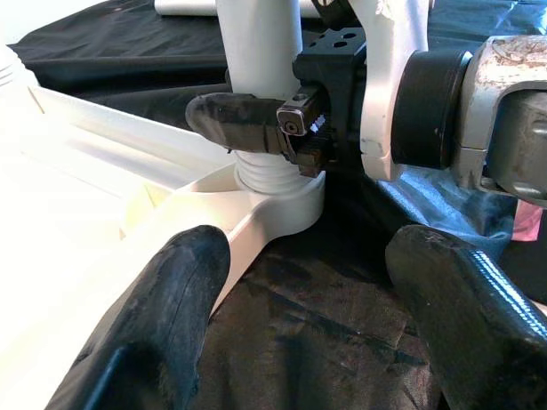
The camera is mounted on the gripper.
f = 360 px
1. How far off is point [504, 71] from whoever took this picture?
About 10.7 cm
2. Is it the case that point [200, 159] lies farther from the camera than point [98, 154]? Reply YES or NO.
NO
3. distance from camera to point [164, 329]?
About 6.1 cm
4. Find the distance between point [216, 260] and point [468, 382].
About 6.0 cm
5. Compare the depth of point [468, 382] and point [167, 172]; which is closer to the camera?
Point [468, 382]
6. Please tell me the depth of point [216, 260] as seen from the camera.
About 9.0 cm
